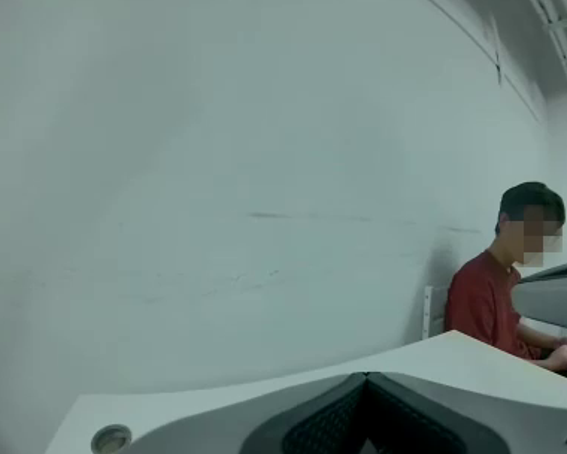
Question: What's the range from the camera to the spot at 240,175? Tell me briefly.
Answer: Roughly 19.6 inches from the viewpoint.

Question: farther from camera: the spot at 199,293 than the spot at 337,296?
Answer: No.

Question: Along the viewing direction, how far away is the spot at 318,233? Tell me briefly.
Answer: 21.6 inches.

